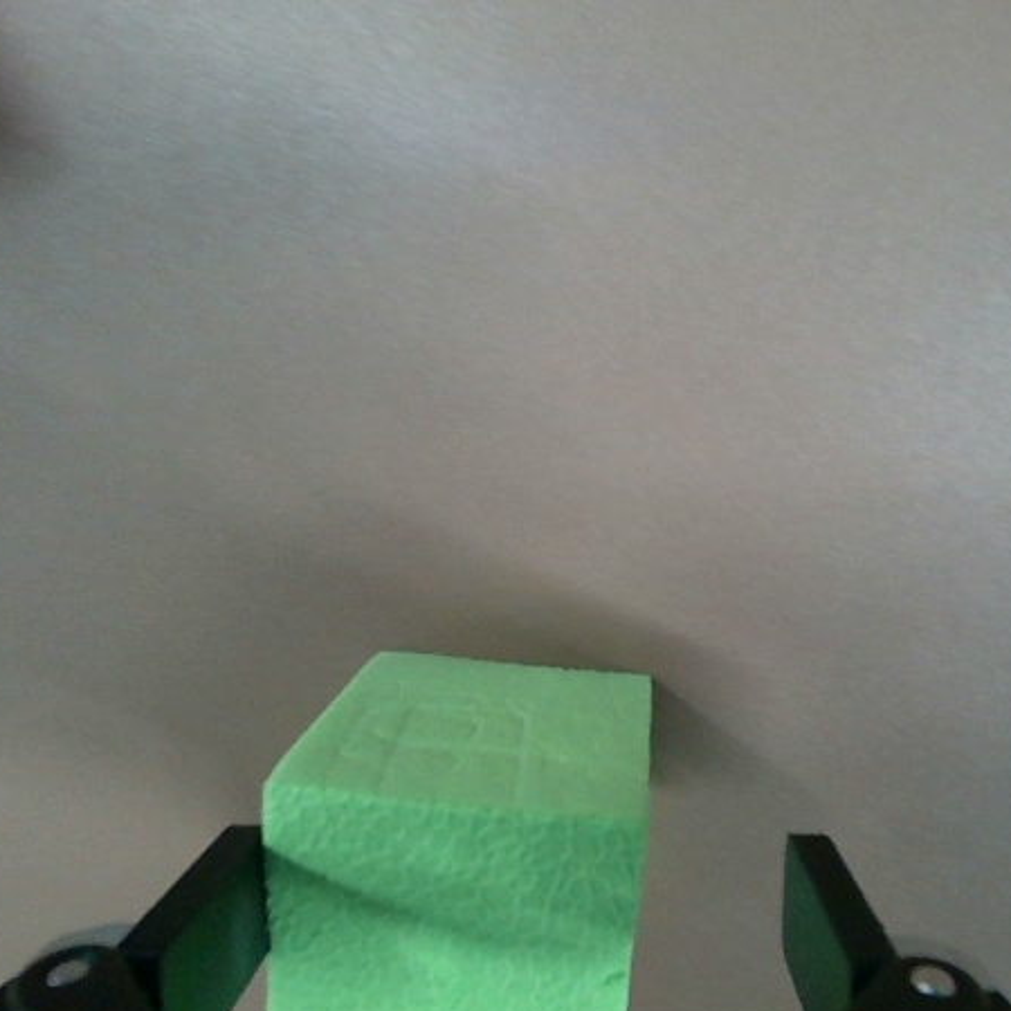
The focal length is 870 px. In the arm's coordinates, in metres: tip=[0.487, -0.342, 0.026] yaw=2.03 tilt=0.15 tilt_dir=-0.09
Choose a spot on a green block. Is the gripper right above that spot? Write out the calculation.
Green block: pixel (454, 818)
Going straight down, the gripper lands at: (529, 878)
Error right in the image ≈ -0.006 m
Error up in the image ≈ 0.028 m
Image right, in the arm's axes = (cos(yaw), sin(yaw)) = (cos(2.03), sin(2.03)) = (-0.443, 0.896)
Image up, in the arm's axes = (-sin(yaw), cos(yaw)) = (-0.896, -0.443)
Move = error right · image right + error up · image up = -0.006 · (-0.443, 0.896) + 0.028 · (-0.896, -0.443) = (-0.022, -0.018) m
New position = tip + move = (0.487, -0.342) + (-0.022, -0.018) = (0.465, -0.360) m
Distance to move = √((-0.022)² + (-0.018)²) = 0.028 m
Lined up (within 0.02 m)? 0.028 ≥ 0.02, so no
